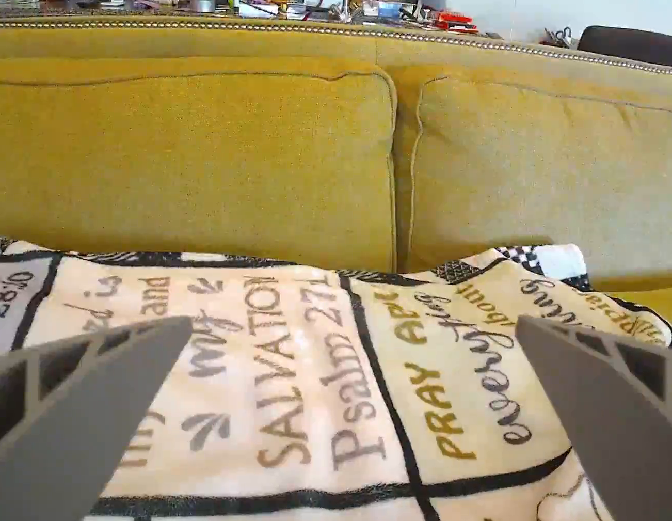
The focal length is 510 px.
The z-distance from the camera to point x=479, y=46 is 85.5 centimetres.
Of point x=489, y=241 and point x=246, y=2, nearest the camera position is point x=489, y=241.
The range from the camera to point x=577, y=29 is 223.7 centimetres.
